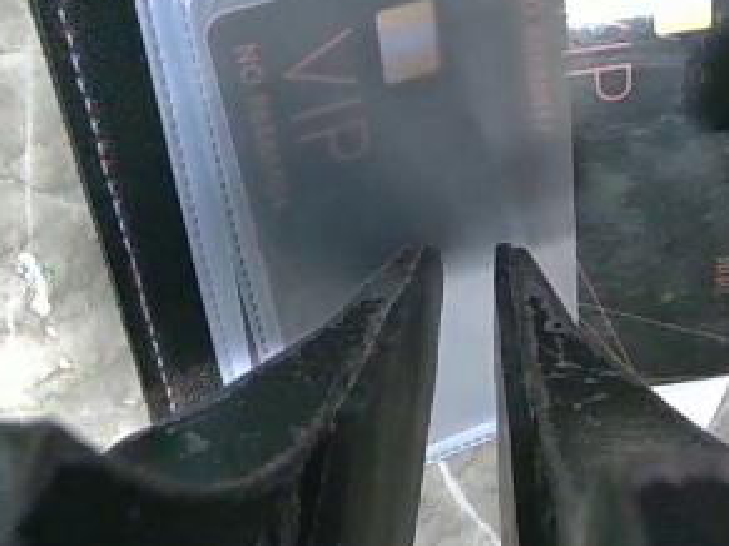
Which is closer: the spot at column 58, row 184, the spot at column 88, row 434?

the spot at column 58, row 184

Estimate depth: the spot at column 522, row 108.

about 139 millimetres

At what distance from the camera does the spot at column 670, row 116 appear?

about 143 millimetres

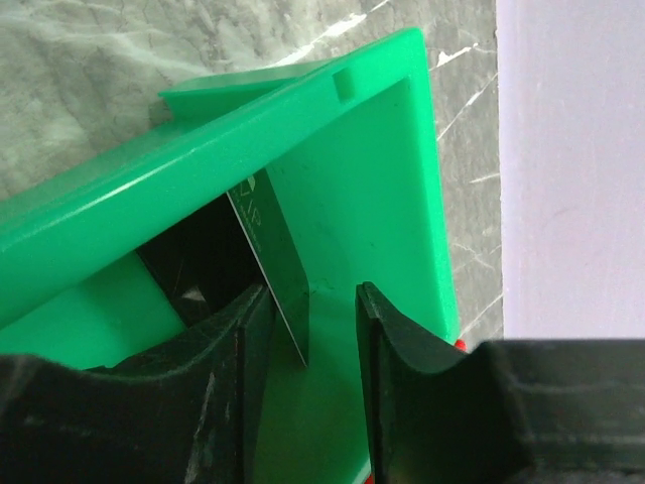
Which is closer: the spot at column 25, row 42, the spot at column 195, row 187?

the spot at column 195, row 187

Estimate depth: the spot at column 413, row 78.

about 103 millimetres

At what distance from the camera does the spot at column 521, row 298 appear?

about 466 millimetres

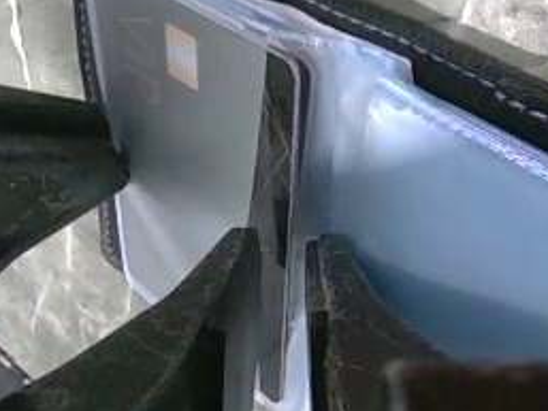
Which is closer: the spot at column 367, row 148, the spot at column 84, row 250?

the spot at column 367, row 148

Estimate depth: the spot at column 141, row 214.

about 192 millimetres

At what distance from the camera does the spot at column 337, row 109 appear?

about 128 millimetres

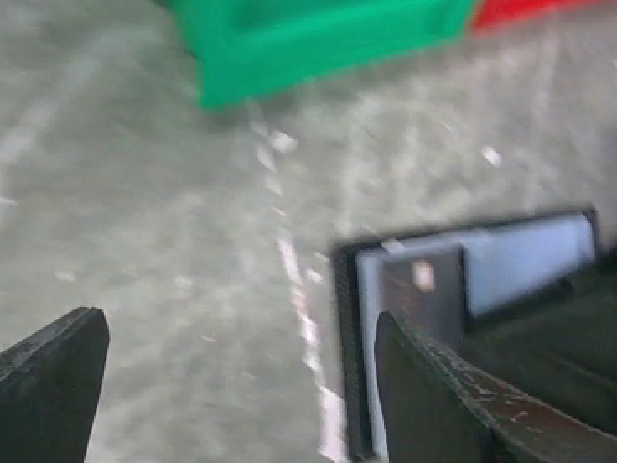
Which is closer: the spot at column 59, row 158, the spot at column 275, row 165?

the spot at column 59, row 158

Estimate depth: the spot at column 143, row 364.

about 263 millimetres

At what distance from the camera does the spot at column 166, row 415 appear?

about 268 millimetres

